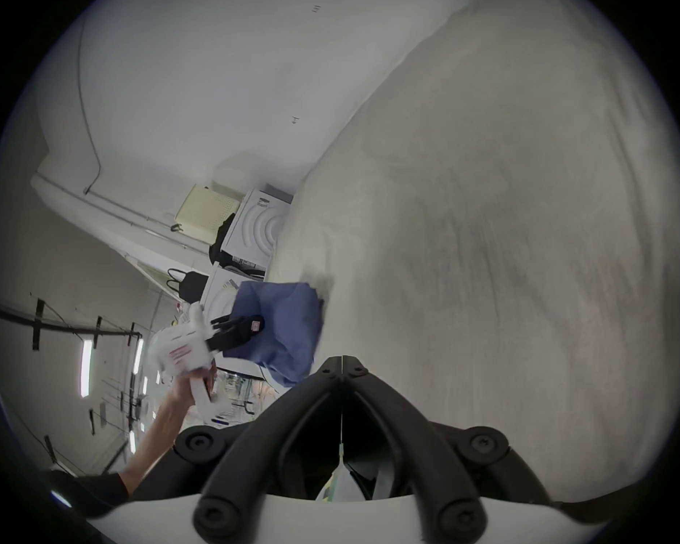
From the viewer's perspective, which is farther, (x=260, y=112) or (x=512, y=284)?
(x=260, y=112)

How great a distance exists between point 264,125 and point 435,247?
1.34 meters

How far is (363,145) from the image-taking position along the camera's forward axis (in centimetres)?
48.2

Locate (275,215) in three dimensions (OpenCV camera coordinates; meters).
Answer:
(-0.469, -0.404, 1.405)

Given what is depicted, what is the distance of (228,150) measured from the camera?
1196mm

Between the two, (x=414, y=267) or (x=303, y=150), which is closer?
(x=414, y=267)

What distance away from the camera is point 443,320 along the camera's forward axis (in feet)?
0.52

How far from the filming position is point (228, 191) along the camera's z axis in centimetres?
161.9

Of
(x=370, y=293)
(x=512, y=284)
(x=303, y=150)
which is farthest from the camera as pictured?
(x=303, y=150)

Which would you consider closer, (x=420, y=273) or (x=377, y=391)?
(x=377, y=391)

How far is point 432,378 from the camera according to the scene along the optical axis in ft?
0.48

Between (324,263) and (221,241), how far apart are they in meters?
1.13

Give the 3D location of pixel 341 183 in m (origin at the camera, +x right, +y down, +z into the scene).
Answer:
(0.005, -0.235, 0.517)

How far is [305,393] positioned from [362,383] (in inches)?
0.94

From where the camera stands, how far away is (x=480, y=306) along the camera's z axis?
0.431 feet

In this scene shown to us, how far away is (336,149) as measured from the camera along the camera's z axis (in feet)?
2.55

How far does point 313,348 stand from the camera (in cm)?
34.5

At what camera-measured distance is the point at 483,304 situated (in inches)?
5.10

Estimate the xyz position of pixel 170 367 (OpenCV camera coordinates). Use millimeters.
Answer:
(-288, 162, 247)

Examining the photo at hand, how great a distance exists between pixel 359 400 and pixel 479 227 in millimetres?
163

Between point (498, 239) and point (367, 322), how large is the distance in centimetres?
17.2

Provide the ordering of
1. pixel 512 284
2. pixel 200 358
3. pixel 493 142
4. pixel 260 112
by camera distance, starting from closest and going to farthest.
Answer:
pixel 512 284, pixel 493 142, pixel 200 358, pixel 260 112

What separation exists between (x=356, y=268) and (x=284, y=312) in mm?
167
